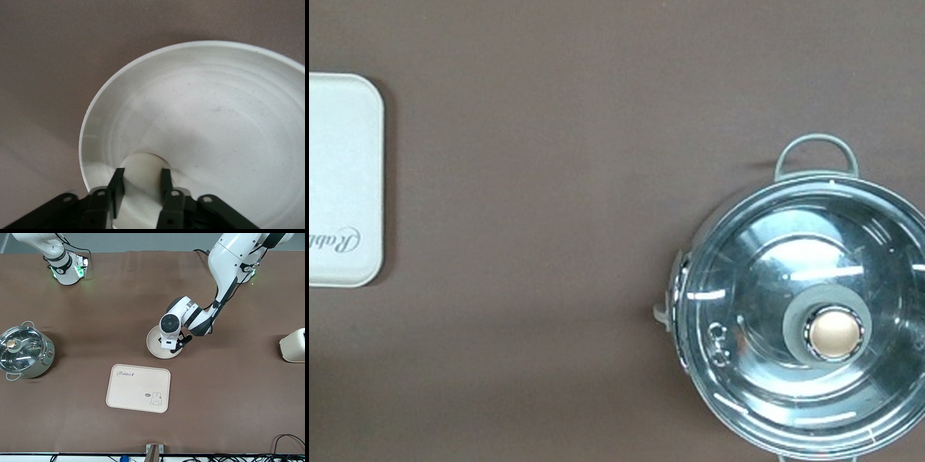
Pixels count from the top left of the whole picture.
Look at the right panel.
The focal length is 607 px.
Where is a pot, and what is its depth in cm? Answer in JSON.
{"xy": [819, 335], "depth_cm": 46.6}
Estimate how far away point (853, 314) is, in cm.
47.0
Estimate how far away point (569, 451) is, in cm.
65.7
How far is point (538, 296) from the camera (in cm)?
64.4
